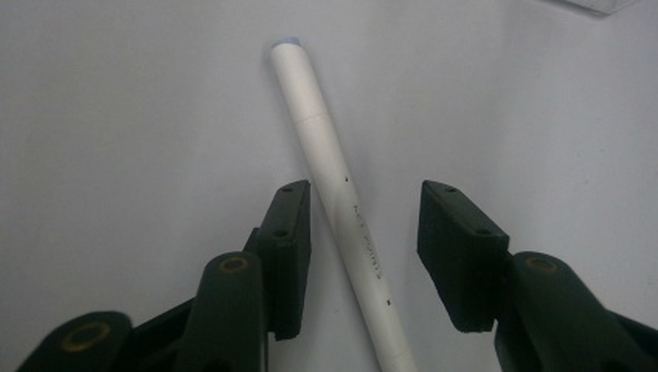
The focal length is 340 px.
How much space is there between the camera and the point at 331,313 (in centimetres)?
13.3

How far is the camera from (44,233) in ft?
0.378

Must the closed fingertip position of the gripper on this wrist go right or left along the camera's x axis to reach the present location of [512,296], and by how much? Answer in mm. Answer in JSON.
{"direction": "right", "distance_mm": 26}

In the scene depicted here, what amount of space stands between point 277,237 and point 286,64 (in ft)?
0.223

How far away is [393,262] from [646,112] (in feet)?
0.443

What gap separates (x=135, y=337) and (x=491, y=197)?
134 mm

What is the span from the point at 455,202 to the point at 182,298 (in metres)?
0.101

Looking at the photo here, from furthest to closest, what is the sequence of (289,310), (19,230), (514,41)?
(514,41) > (19,230) > (289,310)

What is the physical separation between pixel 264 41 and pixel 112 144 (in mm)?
65

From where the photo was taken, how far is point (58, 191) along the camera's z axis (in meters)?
0.115

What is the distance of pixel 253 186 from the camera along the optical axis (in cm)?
12.6

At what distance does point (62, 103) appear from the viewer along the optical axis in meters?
0.115

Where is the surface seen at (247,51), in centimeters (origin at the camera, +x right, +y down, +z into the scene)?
(-3.0, -4.9, 12.3)

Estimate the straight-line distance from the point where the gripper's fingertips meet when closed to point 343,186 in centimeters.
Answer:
1.0

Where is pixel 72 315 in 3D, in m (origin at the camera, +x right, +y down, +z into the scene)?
(-0.090, 0.046, 0.118)

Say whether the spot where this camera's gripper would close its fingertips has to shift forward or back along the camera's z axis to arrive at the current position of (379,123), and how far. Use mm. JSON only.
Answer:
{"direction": "forward", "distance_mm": 20}

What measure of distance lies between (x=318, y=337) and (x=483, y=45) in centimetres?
13.5

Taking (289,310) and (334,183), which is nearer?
(289,310)

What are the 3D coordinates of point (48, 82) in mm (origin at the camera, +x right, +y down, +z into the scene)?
(-95, -35, 114)

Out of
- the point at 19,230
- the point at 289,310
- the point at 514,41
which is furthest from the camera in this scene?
the point at 514,41

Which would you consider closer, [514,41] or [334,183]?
[334,183]

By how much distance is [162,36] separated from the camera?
0.389 ft

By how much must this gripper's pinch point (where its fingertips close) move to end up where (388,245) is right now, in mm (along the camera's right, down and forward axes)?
(15, 18, 23)

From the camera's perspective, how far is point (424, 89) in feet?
0.442

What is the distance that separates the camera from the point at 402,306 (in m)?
0.137

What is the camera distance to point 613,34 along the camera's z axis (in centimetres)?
14.7

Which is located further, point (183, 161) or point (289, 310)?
point (183, 161)
